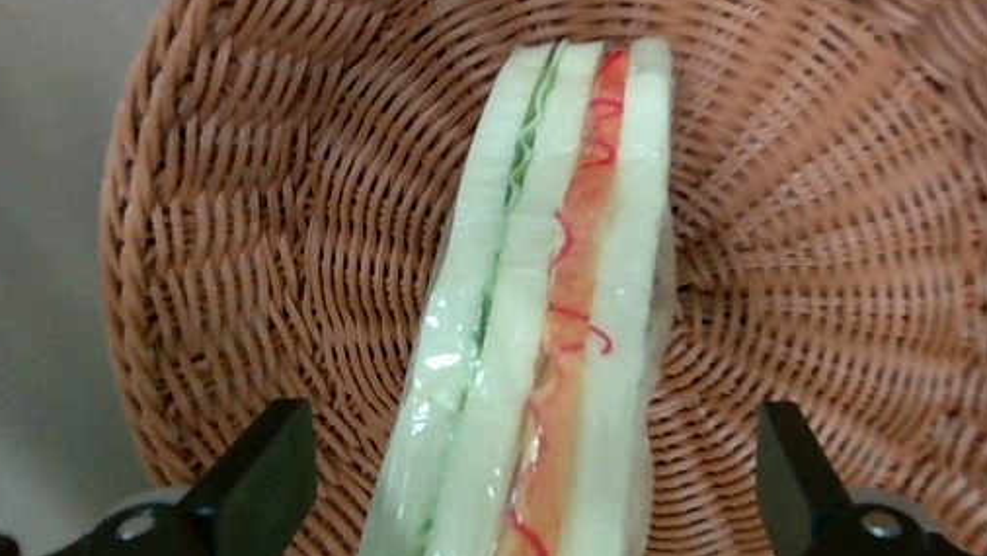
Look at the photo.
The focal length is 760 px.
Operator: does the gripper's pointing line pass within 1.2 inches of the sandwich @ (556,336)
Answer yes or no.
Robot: yes
